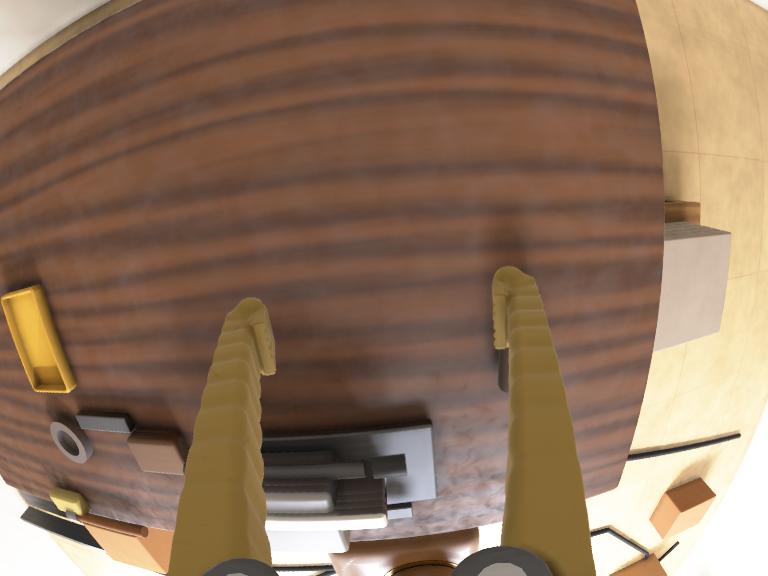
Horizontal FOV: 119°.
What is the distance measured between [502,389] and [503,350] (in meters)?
0.053

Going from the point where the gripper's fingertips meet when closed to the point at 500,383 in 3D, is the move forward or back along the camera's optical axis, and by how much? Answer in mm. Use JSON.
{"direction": "forward", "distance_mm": 190}

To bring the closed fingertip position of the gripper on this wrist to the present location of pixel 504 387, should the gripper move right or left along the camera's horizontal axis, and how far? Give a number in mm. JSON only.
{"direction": "right", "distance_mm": 147}

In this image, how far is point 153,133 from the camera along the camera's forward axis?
0.357 m

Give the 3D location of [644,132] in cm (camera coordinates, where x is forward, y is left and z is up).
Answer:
(36.4, -33.5, 20.0)

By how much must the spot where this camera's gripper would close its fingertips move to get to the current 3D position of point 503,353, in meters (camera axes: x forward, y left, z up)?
(0.174, -0.140, -0.060)

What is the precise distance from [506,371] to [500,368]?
12mm

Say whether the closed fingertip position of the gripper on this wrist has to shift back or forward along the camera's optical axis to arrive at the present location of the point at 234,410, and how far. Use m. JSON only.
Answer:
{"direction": "back", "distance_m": 0.120}

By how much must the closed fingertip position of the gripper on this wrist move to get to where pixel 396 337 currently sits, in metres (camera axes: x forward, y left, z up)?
(0.200, -0.017, -0.043)

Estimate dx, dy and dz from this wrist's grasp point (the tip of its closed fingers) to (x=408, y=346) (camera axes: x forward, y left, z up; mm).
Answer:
(204, -31, -55)

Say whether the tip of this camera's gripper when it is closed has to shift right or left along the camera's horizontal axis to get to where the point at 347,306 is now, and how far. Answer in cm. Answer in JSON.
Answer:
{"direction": "left", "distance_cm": 4.0}

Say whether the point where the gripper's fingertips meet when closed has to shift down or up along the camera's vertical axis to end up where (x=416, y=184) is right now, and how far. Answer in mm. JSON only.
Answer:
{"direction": "up", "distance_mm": 126}

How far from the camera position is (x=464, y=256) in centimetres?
40.8

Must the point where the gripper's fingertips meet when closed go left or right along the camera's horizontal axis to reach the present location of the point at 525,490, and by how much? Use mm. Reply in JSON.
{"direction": "right", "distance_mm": 33}

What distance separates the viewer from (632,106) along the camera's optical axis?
0.355 m

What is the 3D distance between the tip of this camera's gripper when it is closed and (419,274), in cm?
18.7

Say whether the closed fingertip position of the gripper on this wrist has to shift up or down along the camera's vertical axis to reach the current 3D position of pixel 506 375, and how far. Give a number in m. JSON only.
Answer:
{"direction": "down", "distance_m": 0.087}

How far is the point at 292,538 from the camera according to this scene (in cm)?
39.6

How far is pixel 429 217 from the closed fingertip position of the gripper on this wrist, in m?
0.193
